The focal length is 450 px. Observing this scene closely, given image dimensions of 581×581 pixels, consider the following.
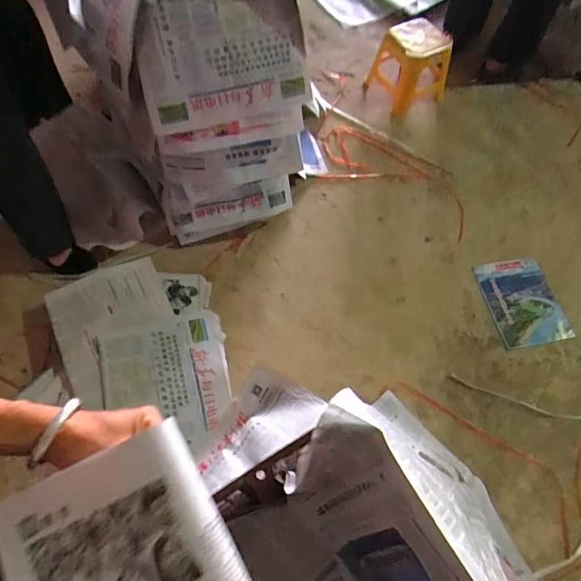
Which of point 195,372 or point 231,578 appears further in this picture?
point 195,372

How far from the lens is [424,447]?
1.017 m

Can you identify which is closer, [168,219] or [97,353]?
[97,353]

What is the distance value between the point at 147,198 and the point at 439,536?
3.644 ft

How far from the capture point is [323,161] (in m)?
1.472

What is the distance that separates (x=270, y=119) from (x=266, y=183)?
21.0 centimetres

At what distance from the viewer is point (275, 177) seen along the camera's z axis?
4.031ft

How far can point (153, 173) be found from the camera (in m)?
1.202

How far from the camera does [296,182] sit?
1.376 metres

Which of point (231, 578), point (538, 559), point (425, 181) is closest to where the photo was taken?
point (231, 578)

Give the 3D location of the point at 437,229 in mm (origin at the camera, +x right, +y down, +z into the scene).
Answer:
(440, -182, 1350)

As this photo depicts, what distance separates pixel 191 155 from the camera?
1.089m

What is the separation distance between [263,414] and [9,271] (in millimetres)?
869

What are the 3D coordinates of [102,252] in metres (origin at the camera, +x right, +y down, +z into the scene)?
(-0.526, -0.107, 1.264)

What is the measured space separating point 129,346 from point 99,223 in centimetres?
40.7

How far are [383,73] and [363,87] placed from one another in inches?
3.20

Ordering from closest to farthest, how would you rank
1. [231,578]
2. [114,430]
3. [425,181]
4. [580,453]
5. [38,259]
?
[231,578] → [114,430] → [580,453] → [38,259] → [425,181]

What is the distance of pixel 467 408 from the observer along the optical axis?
1129mm

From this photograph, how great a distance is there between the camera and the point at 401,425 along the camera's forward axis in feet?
3.515

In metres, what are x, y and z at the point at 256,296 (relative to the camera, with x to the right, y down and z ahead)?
(-0.094, 0.016, 1.239)

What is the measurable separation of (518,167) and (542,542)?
106.8 centimetres

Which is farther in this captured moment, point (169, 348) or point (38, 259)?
point (38, 259)

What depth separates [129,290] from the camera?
3.761ft
